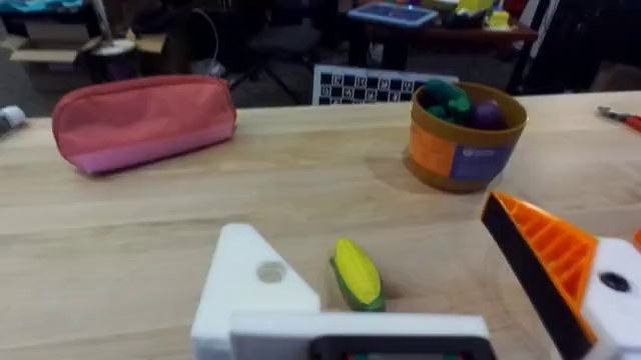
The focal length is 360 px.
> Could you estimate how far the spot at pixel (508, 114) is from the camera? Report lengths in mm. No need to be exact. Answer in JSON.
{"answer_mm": 479}
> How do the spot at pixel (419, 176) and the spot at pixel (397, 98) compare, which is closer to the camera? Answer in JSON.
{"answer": "spot at pixel (419, 176)"}
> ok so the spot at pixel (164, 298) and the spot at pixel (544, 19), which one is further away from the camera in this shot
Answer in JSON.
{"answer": "spot at pixel (544, 19)"}
